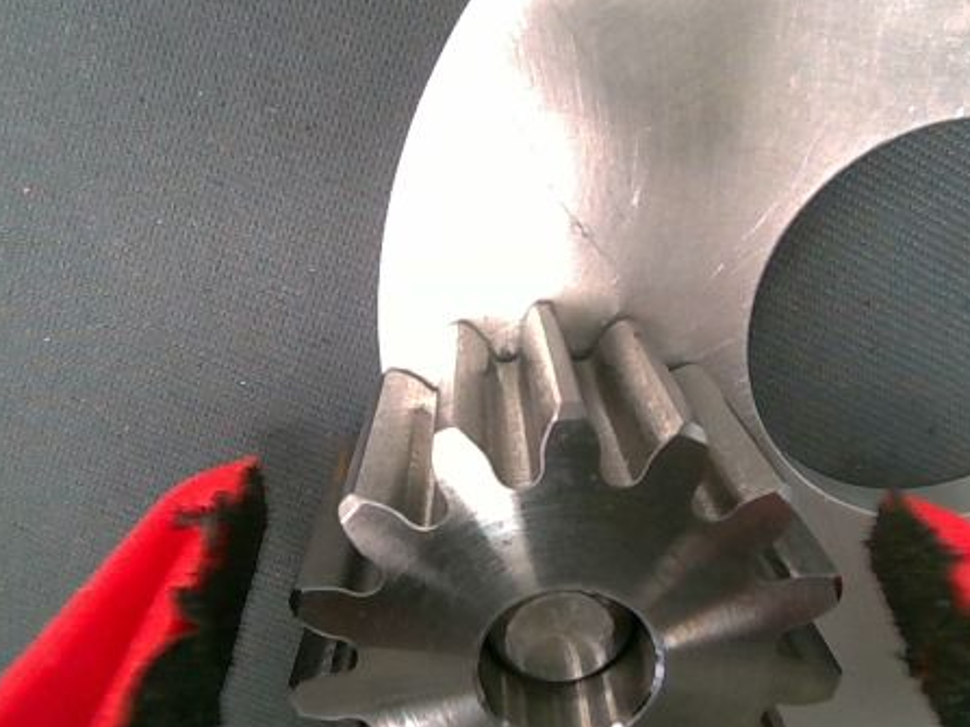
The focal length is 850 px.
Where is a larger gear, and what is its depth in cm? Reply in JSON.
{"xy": [580, 597], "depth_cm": 8.0}
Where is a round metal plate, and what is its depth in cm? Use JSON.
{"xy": [717, 18], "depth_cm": 9.0}
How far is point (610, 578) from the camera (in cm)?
7.3
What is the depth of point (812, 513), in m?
0.11
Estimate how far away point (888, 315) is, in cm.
10.8
